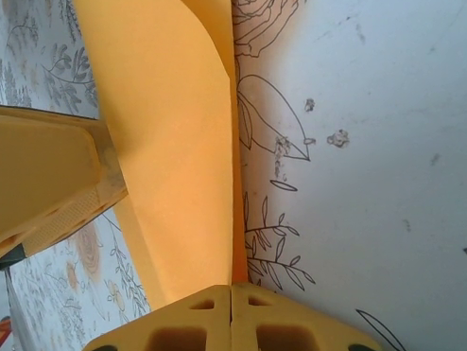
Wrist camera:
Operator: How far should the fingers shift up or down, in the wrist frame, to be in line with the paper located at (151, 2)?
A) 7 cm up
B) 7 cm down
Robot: A
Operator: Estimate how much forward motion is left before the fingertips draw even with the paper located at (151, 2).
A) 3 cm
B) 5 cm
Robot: A
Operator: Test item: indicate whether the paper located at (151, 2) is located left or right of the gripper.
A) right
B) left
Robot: B
